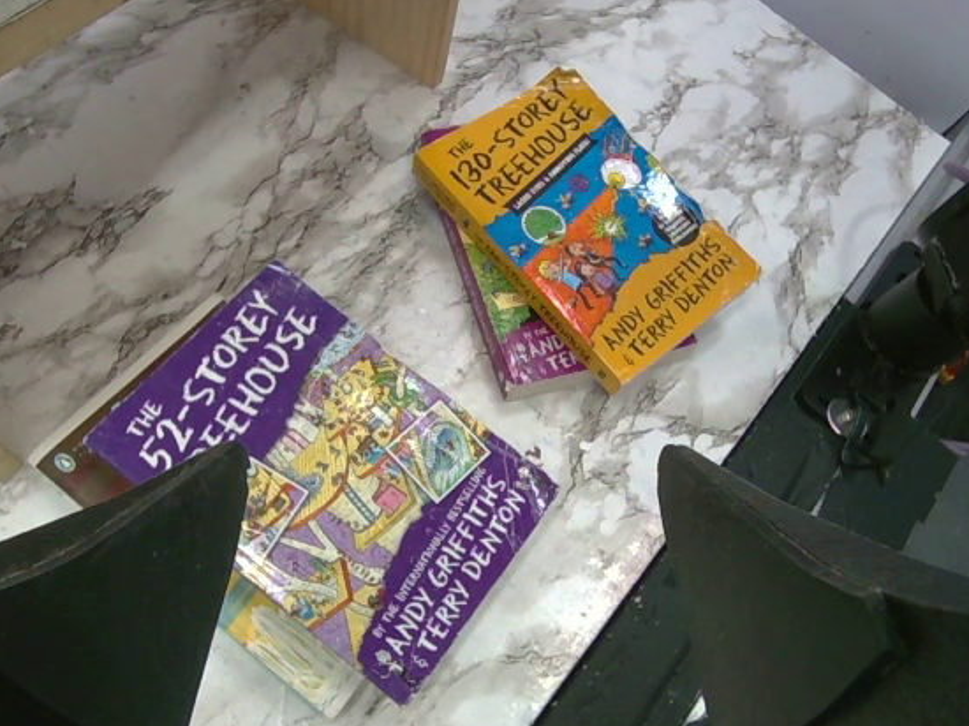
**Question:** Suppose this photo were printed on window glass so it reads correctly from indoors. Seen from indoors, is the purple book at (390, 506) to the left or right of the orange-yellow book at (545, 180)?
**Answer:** left

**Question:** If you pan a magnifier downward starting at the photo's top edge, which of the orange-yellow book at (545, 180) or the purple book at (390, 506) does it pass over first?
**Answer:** the orange-yellow book

